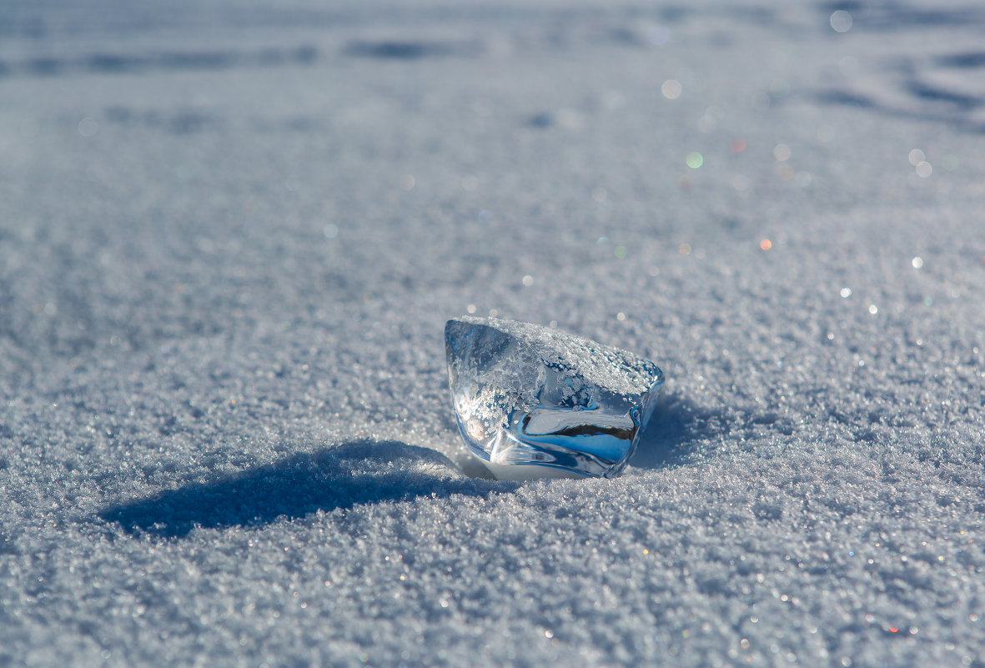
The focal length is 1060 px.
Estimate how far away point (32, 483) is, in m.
0.295
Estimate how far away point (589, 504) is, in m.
0.276
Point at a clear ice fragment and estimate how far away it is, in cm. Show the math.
Location: (547, 400)
Endpoints: (448, 370), (643, 425)
Apparent size = √((643 − 448)² + (425 − 370)²) = 203 px
Real size ≈ 5.6 cm
Depth = focal length × real size ÷ apparent size = 1060 × 5.6 ÷ 203 = 29.2 cm
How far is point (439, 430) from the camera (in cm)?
32.2
